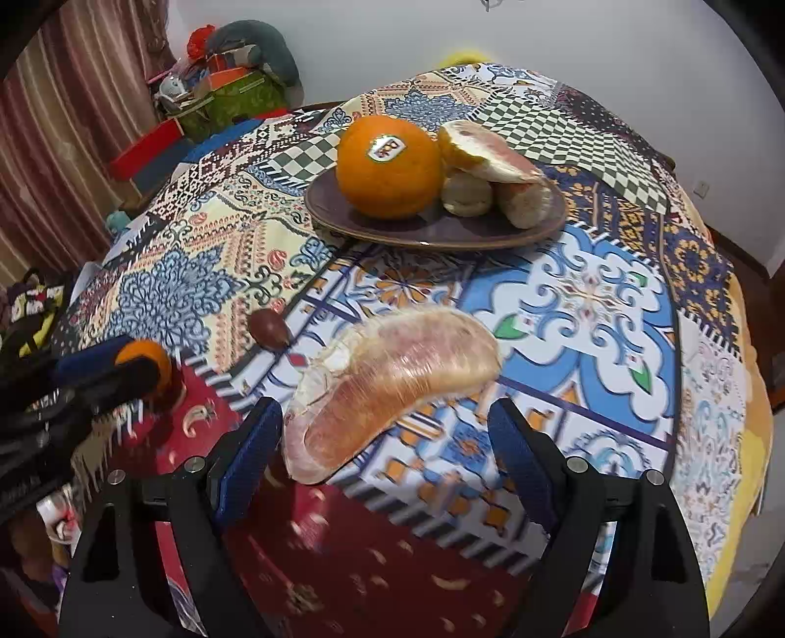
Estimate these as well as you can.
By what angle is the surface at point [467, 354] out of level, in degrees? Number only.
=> 18
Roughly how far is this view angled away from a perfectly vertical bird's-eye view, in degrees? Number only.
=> 37
